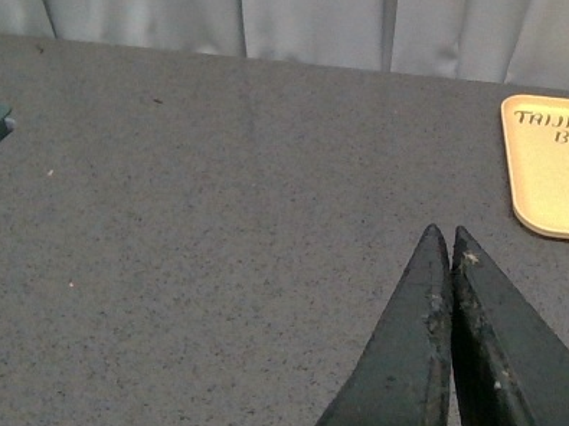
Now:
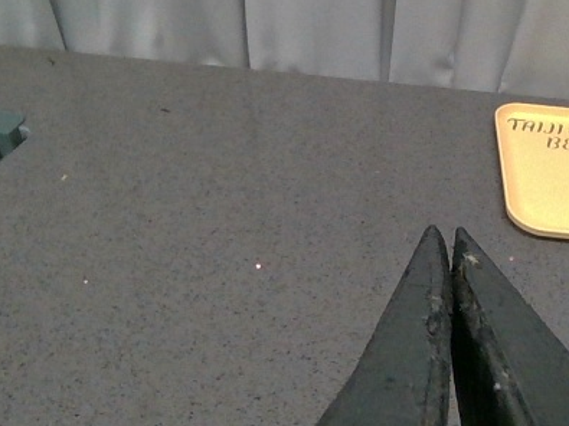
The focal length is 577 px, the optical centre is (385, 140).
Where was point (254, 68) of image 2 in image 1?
[250, 56]
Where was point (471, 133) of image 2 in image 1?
[476, 126]
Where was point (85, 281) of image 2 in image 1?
[71, 284]
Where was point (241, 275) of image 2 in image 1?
[235, 278]
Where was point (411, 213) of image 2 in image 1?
[413, 212]
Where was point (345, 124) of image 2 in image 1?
[344, 116]
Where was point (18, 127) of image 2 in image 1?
[3, 118]
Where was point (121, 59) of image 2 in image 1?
[113, 47]
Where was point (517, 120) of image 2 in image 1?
[524, 112]
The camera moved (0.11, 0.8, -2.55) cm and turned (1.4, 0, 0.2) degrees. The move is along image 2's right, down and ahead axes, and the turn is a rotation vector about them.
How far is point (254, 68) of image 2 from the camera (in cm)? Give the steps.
Same point in image 1: (250, 56)
Lens distortion: small
Without the rotation = (250, 56) rotated by (-1.4, 0, -0.2) degrees = (250, 71)
Disparity in x = 250 - 254 = -4 px, too small to triangulate
Depth by eye: about 78.4 cm
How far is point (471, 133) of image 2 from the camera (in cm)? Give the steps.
Same point in image 1: (476, 126)
Lens distortion: small
Without the rotation = (476, 126) rotated by (-1.4, 0, -0.2) degrees = (476, 140)
Disparity in y = 140 - 133 = 7 px, too small to triangulate
Depth by eye: about 67.2 cm
